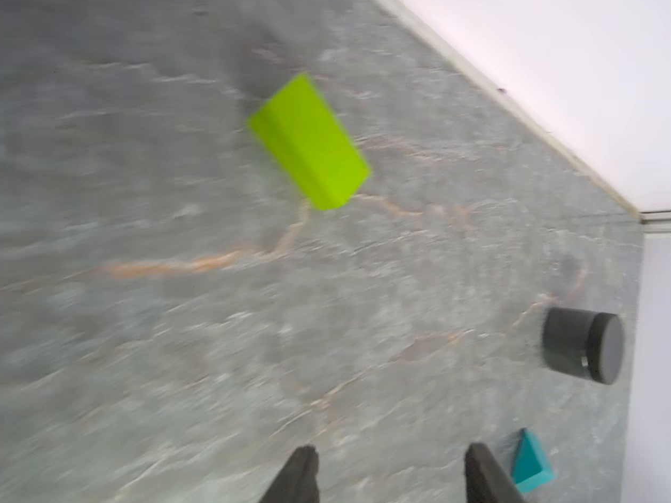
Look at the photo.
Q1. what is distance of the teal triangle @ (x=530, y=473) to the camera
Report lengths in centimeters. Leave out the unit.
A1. 35.0

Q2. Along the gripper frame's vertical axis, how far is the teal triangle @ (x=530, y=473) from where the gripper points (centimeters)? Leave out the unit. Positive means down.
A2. +24.2

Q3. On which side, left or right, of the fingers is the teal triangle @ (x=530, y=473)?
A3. right

